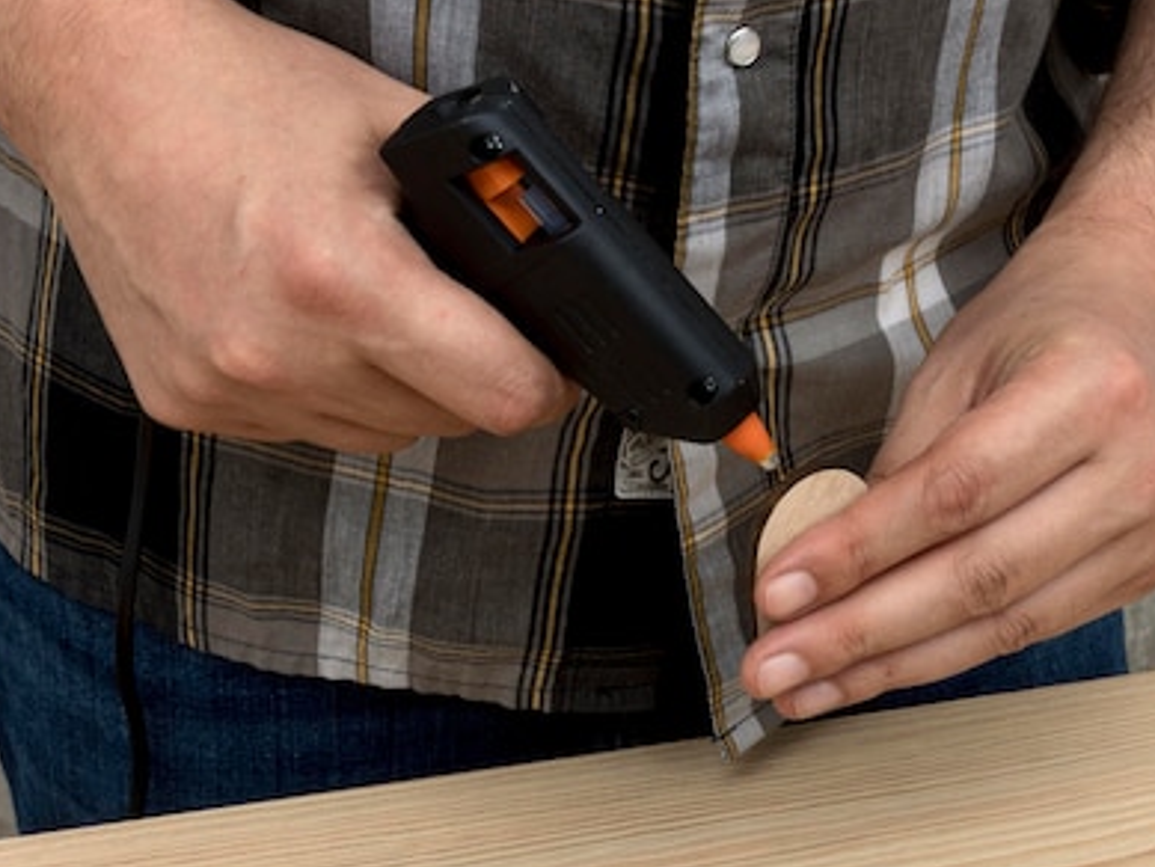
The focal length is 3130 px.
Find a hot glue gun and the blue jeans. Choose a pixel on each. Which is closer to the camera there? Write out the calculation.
Hot glue gun: at (571, 268), depth ≈ 85.7 cm
Blue jeans: at (280, 711), depth ≈ 107.6 cm
Compare the depths: 85.7 < 107.6
Answer: hot glue gun
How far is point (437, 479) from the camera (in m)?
1.04
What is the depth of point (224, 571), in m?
1.06
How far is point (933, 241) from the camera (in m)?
1.09
